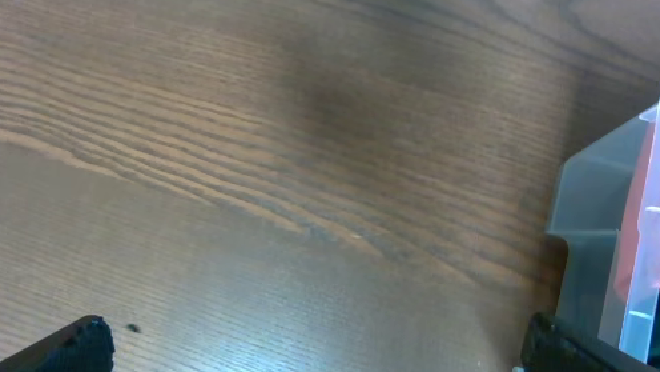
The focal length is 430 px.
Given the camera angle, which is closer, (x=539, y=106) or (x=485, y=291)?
(x=485, y=291)

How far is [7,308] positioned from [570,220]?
44.9 cm

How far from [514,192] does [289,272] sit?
0.626 ft

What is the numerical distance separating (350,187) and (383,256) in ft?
0.199

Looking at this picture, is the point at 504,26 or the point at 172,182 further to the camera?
the point at 504,26

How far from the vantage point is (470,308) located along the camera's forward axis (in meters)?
0.337

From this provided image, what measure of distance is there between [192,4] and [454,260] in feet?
1.021

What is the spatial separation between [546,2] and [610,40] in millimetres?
63

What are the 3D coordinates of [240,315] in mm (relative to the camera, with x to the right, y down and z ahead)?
(-70, 100, 331)

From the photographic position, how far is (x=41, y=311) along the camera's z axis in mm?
326

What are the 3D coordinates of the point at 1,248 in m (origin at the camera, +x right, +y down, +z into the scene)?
(-0.266, 0.051, 0.334)

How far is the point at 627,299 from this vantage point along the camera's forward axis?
0.209 m

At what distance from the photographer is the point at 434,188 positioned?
0.353 m

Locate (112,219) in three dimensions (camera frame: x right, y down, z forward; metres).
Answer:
(-0.177, 0.027, 0.340)

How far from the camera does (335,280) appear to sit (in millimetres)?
338

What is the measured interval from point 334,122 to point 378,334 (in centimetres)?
17.1

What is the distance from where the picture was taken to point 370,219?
34.7cm

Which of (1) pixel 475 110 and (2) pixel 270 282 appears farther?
(1) pixel 475 110

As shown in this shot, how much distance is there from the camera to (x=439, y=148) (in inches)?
14.11

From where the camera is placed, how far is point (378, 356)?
32.9cm

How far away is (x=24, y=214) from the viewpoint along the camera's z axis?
33.9 cm
